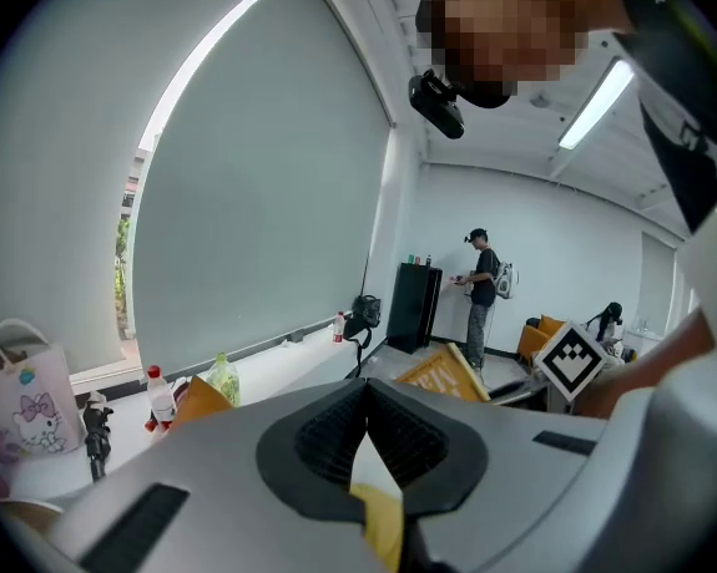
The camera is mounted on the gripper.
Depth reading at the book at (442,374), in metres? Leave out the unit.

0.26

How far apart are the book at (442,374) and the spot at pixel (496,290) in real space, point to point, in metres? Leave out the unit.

2.12

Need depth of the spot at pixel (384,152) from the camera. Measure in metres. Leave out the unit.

1.67

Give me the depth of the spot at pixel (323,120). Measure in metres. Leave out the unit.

0.82

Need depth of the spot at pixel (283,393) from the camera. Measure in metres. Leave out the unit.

0.70

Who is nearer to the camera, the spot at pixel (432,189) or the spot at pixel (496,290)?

spot at pixel (496,290)

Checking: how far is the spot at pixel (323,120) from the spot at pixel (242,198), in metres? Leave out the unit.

0.68

